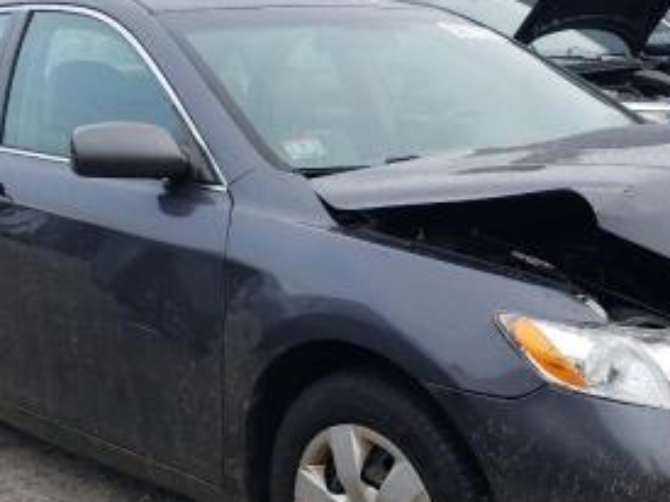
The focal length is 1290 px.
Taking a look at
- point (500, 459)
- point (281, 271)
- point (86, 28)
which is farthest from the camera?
point (86, 28)

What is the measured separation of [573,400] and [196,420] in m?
1.23

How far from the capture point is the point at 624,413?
2573 millimetres

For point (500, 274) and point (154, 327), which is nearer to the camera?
point (500, 274)

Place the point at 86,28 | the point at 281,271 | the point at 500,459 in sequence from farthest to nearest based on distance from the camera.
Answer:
the point at 86,28
the point at 281,271
the point at 500,459

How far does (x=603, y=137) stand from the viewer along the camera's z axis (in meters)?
3.62

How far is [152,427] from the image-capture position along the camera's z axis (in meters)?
3.63

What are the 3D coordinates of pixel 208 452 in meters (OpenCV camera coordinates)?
(-0.34, 0.54, 3.46)

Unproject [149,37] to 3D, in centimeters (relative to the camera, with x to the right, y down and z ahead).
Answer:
(-53, -61, 380)

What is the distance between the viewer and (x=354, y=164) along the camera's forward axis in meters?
3.54

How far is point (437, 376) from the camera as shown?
2790 millimetres

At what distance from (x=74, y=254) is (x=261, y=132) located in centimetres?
70

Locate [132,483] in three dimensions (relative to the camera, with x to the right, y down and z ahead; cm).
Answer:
(-70, 80, 448)

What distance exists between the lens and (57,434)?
13.4 ft

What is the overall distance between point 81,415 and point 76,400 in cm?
5

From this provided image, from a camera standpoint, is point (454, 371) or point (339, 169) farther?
point (339, 169)

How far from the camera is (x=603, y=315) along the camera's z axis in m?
2.73

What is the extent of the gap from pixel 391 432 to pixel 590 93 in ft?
6.22

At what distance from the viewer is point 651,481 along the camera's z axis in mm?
2533

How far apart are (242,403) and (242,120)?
78 cm

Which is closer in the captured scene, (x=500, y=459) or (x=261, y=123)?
(x=500, y=459)

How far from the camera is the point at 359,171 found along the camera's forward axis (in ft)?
11.1

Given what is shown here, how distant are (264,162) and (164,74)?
1.53 feet
